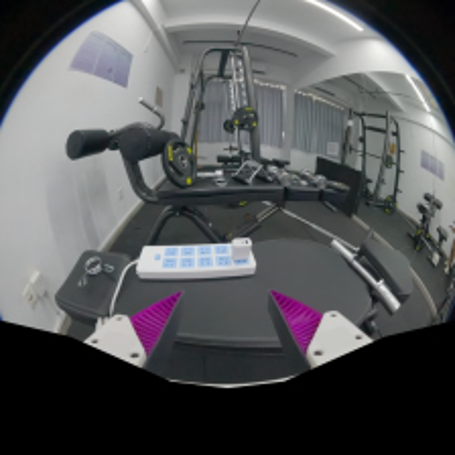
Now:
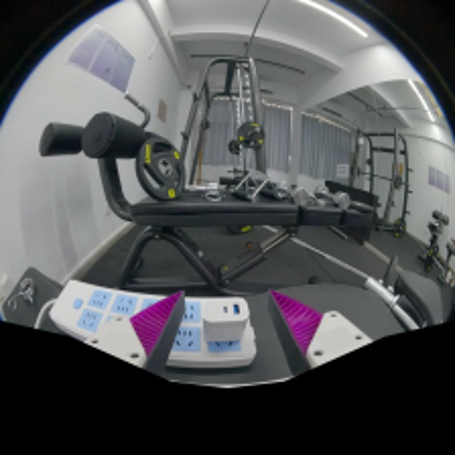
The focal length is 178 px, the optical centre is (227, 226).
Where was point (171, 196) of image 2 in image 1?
[189, 183]
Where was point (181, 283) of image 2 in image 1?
hidden
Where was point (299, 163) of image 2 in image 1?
[292, 139]
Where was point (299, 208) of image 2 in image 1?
[285, 188]
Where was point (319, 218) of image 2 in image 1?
[301, 195]
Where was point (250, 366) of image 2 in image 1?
[254, 274]
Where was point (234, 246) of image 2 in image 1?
[234, 218]
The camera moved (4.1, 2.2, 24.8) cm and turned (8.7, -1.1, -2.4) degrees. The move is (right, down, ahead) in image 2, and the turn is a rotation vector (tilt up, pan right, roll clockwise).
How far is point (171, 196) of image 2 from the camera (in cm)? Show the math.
In image 1: (189, 183)
Lens distortion: small
Without the rotation = (189, 183) rotated by (-8.7, 1.1, 2.4) degrees = (195, 209)
Disparity in x = 195 - 171 = 24 px
Pixels from centre = 195 - 227 = -32 px
Depth = (focal length × move right - pixels from centre × move ahead) / disparity = (178 × 4.1 - (-32) × 24.8) / 24 = (729.8 - (-793.6)) / 24 = 1523.4 / 24 = 63.5 cm
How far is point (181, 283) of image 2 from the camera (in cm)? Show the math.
In image 1: hidden, so can't triangulate
Estimated depth ≈ 89.0 cm
